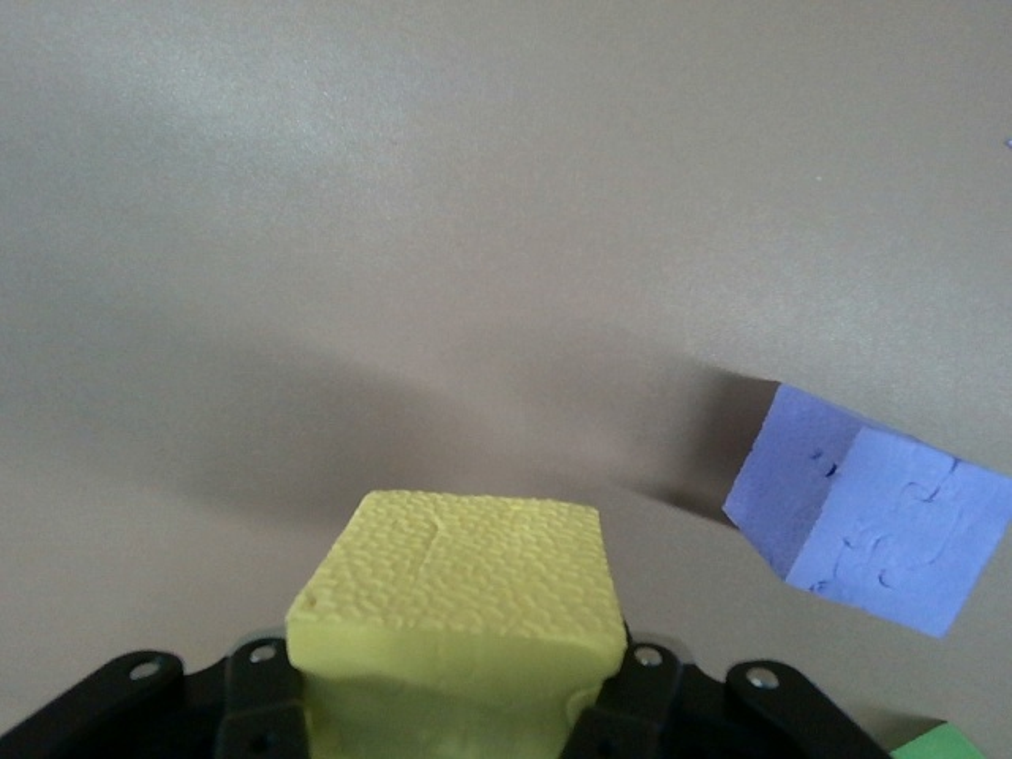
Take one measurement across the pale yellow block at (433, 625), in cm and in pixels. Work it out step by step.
Actual span ≈ 6.0 cm
Edges: (288, 625), (622, 625)
Apparent span = 622 - 288 = 334 px
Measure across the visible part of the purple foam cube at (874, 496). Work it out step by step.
Actual span ≈ 5.9 cm
Edges: (831, 598), (901, 433)
Apparent span = sqrt((901 - 831)^2 + (598 - 433)^2) = 179 px
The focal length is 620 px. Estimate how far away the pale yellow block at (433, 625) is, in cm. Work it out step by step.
Distance = focal length * actual span / apparent span = 620 * 6.0 / 334 = 11.1 cm
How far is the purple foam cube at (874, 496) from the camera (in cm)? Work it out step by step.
Distance = focal length * actual span / apparent span = 620 * 5.9 / 179 = 20.4 cm
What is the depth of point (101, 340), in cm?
24.9
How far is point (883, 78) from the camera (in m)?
0.226
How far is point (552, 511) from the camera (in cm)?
15.1
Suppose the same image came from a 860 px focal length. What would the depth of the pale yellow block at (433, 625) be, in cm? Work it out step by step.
Distance = focal length * actual span / apparent span = 860 * 6.0 / 334 = 15.4 cm
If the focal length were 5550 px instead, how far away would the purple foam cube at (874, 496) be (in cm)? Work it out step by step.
Distance = focal length * actual span / apparent span = 5550 * 5.9 / 179 = 182.9 cm
